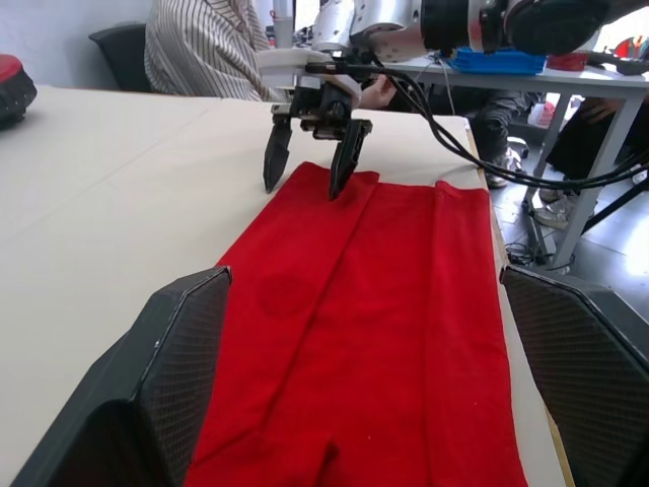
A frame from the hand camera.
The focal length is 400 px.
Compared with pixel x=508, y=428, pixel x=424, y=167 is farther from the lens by 26.9cm.
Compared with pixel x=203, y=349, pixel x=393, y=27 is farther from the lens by 28.0cm.
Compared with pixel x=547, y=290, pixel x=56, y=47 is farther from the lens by 69.8cm.
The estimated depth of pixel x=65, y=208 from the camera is 38.9cm.
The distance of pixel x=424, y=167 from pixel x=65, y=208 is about 38.3cm.
